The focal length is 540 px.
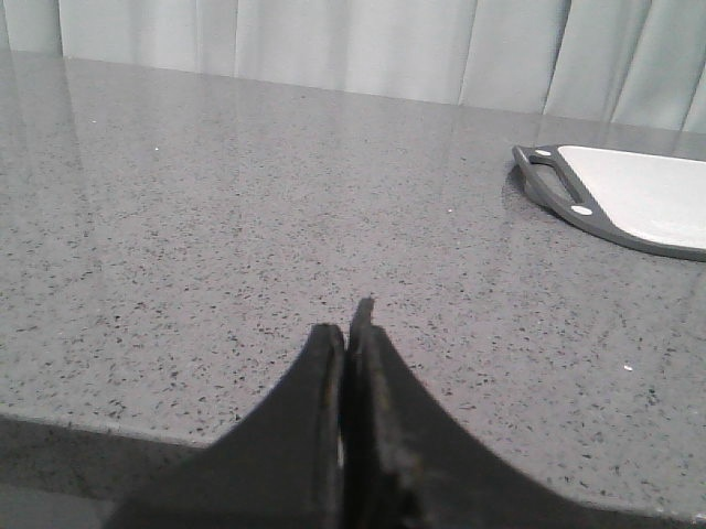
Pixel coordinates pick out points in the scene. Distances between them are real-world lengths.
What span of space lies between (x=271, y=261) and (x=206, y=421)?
0.401 feet

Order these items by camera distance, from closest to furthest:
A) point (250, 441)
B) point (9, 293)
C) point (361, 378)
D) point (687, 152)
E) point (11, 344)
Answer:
point (250, 441), point (361, 378), point (11, 344), point (9, 293), point (687, 152)

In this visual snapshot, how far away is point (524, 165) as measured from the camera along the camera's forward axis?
453 mm

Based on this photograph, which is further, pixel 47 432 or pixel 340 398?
pixel 47 432

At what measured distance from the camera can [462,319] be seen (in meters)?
0.273

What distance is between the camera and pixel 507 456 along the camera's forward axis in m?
0.195

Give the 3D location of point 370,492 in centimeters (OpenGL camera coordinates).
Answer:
(0.2, -3.6, -7.8)

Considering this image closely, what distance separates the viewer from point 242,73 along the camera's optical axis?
0.763 metres

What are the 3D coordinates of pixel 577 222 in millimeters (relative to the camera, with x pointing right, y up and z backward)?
(162, 13, -393)

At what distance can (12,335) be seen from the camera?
23.1 cm

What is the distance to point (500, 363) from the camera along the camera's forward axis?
0.244 m

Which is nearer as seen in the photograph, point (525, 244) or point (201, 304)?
point (201, 304)

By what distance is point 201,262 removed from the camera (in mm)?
299

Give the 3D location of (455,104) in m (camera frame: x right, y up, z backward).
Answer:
(0.140, 0.188, -0.751)

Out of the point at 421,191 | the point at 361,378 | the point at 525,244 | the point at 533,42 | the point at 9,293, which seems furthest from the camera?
the point at 533,42

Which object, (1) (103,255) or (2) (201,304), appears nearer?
(2) (201,304)

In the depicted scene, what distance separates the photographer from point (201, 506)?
0.176 ft

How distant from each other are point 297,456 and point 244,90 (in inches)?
26.89

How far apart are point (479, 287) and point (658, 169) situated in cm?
33.4

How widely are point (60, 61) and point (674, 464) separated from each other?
32.55 inches

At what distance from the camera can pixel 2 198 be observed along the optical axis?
34.8 centimetres

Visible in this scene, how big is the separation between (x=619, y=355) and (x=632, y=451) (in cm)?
6.3

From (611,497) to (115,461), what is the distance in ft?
0.564
